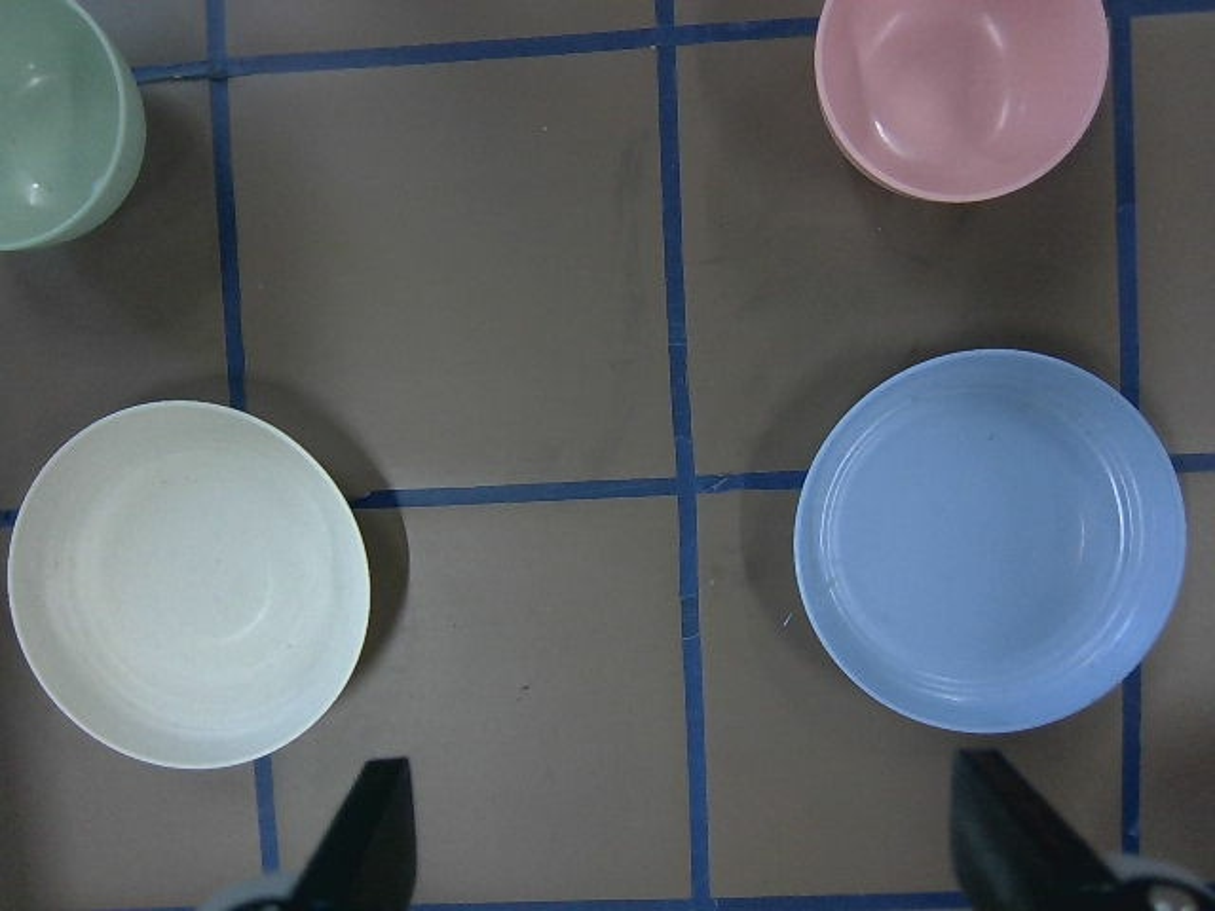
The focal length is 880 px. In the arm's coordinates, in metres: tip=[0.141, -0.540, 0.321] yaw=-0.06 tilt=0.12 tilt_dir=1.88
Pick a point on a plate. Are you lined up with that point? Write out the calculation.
Plate: at (990, 536)
Where the gripper would land: (661, 558)
Error right in the image ≈ 0.178 m
Error up in the image ≈ 0.011 m
Image right, in the arm's axes = (cos(yaw), sin(yaw)) = (cos(-0.06), sin(-0.06)) = (0.998, -0.060)
Image up, in the arm's axes = (-sin(yaw), cos(yaw)) = (0.060, 0.998)
Move = error right × image right + error up × image up = 0.178 × (0.998, -0.060) + 0.011 × (0.060, 0.998) = (0.178, 0.000) m
Target = tip + move = (0.141, -0.540) + (0.178, 0.000) = (0.319, -0.540) m
Length of the move = √(0.178² + 0.000²) = 0.178 m
Lined up (within 0.02 m)? 0.178 ≥ 0.02, so no
